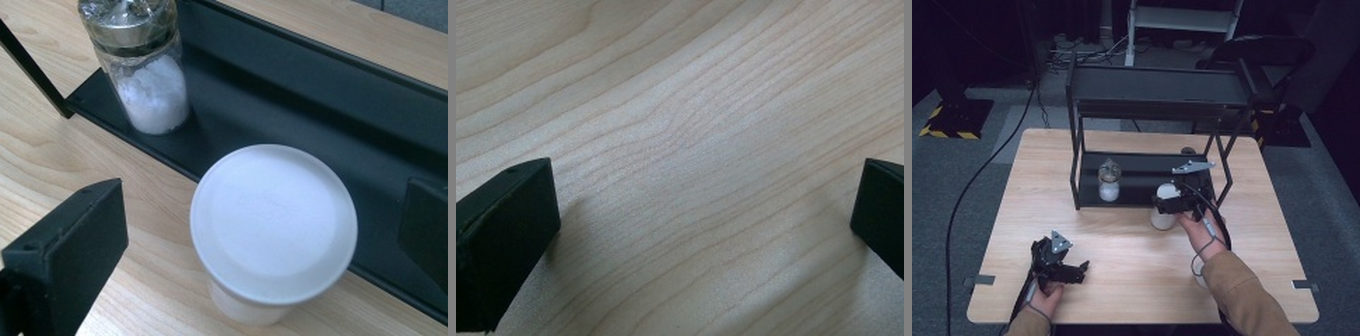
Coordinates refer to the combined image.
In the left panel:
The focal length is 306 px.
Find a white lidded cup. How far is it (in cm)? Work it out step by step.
Location: (273, 227)
Edge pixels: (248, 147), (299, 303)
Span in pixels = √((299 − 248)² + (303 − 147)²) = 164 px
Physical span ≈ 6.2 cm
Depth = focal length × physical span / span in pixels = 306 × 6.2 / 164 = 11.6 cm
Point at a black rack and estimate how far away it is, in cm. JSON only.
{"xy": [369, 105], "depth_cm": 31.7}
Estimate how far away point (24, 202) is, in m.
0.28
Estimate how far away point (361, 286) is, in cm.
24.1
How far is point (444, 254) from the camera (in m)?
0.07
